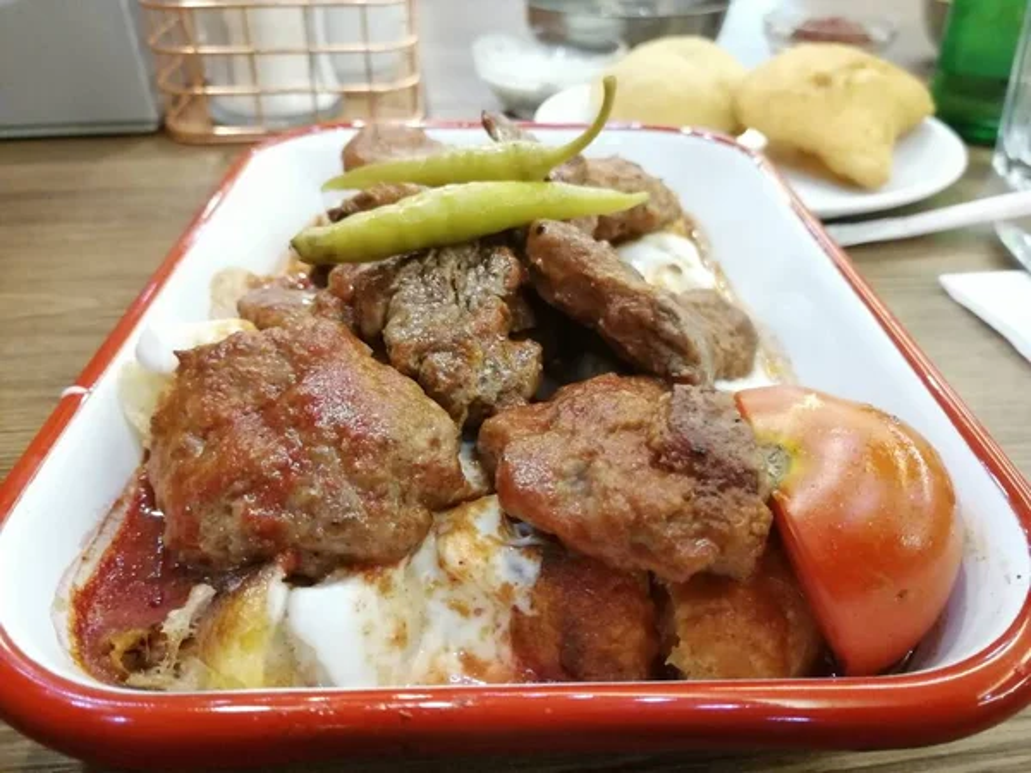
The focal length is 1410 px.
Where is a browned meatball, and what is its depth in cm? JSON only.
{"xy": [299, 452], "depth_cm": 31.5}
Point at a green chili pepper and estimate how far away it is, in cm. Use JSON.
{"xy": [452, 217], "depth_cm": 36.2}
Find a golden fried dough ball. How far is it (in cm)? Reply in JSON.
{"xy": [835, 107], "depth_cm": 49.3}
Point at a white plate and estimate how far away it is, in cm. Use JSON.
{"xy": [823, 196], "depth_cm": 49.3}
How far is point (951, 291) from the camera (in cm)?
46.0
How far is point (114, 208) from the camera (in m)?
0.508
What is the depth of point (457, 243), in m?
0.368
